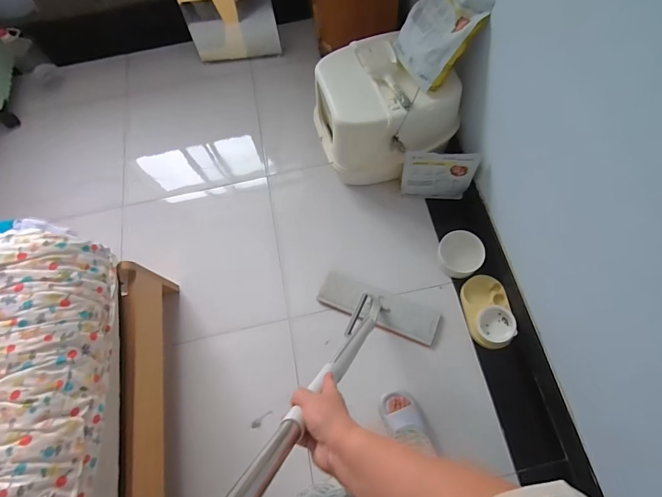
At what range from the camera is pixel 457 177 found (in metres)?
1.33

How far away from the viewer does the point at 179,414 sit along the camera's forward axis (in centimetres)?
126.8

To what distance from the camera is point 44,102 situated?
1805 mm

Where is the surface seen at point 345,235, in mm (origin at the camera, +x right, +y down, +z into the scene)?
(63, -56, 1489)

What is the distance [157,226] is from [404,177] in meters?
1.07

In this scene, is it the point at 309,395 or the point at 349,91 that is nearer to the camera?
the point at 309,395

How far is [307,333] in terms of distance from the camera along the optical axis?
1.30 m

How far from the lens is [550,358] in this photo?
3.646 ft

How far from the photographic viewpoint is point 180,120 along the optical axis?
6.080 ft

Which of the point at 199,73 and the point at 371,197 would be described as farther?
the point at 199,73

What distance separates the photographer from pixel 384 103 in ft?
3.91

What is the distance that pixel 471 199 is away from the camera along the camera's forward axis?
141.3cm

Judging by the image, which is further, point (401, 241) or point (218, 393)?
point (401, 241)

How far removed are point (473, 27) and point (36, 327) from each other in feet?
4.35

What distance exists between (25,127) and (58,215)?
0.47 metres

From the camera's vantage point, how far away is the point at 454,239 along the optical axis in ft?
4.38

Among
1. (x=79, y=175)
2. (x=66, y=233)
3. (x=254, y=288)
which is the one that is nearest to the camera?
(x=66, y=233)

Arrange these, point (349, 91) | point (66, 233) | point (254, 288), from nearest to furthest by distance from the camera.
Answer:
point (66, 233) → point (349, 91) → point (254, 288)

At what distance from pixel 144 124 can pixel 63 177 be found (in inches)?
16.87

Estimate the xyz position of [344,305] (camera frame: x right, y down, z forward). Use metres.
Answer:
(0.053, 0.200, 1.323)

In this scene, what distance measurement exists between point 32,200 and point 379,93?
63.18 inches

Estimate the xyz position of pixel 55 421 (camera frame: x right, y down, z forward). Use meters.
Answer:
(-0.550, 0.344, 0.789)

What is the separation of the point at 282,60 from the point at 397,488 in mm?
1894
